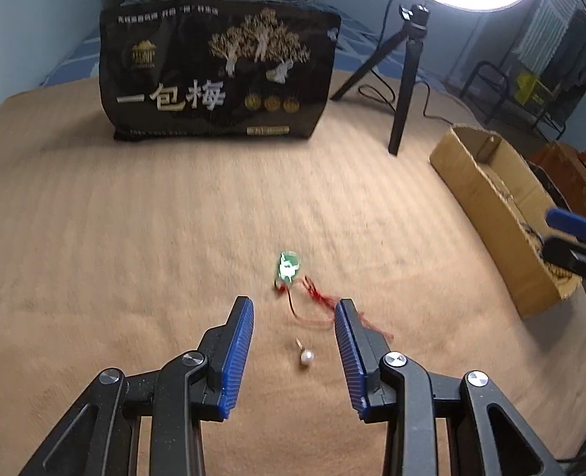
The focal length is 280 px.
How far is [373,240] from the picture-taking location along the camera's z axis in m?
0.249

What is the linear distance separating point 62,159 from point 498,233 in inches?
19.20

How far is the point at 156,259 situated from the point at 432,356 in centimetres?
23.1

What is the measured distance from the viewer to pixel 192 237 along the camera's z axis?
21.1 centimetres

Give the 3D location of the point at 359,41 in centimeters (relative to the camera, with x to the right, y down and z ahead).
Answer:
(20.7, -60.5, 70.1)

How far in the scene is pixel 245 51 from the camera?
8.60 inches

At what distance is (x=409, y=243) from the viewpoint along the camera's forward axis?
256 mm

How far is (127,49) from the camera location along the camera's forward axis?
0.599ft

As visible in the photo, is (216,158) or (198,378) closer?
(198,378)

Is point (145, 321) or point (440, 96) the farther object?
point (440, 96)

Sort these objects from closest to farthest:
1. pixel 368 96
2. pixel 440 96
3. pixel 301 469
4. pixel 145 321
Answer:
pixel 301 469
pixel 145 321
pixel 368 96
pixel 440 96

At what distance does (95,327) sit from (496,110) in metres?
2.070

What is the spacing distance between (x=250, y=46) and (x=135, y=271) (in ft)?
0.717

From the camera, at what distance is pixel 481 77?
1.398m

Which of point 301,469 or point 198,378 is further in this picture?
point 301,469

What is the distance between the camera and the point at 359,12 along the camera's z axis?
1.197 m

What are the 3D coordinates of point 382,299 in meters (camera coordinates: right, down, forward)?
(0.073, 0.050, 0.217)

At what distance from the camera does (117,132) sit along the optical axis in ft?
0.833

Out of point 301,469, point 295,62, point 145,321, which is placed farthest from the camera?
point 295,62

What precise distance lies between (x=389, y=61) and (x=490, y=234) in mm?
605

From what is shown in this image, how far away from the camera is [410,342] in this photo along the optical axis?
0.656 feet

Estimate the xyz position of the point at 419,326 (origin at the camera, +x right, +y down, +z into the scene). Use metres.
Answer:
(0.104, 0.073, 0.209)

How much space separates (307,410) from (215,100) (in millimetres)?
277
